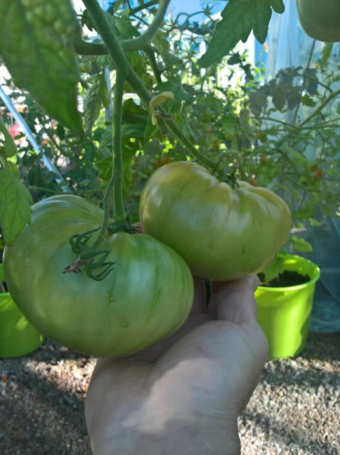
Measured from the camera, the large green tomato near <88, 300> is 0.430 metres away.
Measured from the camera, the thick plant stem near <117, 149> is 0.441 metres away.
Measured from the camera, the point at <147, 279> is 0.443 metres away.
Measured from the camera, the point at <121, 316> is 0.433 metres away.
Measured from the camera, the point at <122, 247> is 0.449 metres away.
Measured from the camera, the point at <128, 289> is 0.435 metres away.
